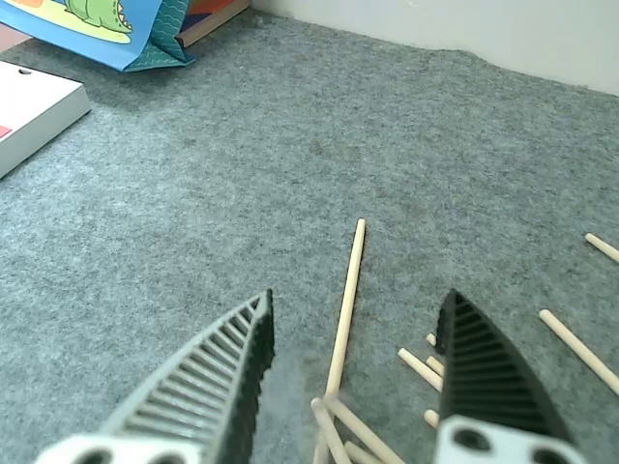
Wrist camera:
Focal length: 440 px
Query: What is the distance between the single chopstick at <346, 290> and the spot at pixel <521, 407>, measured point to point?
A. 15 cm
B. 29 cm
Result: A
Query: What is the distance between the spot at pixel <570, 138> and the spot at pixel <69, 136>, measured point to point?
A. 69 cm
B. 37 cm
Result: B
Query: What is the distance between the spot at pixel <395, 41> and the spot at pixel <478, 163>, measured point to point?
A. 35 cm
B. 19 cm
C. 10 cm
D. 5 cm
Result: B
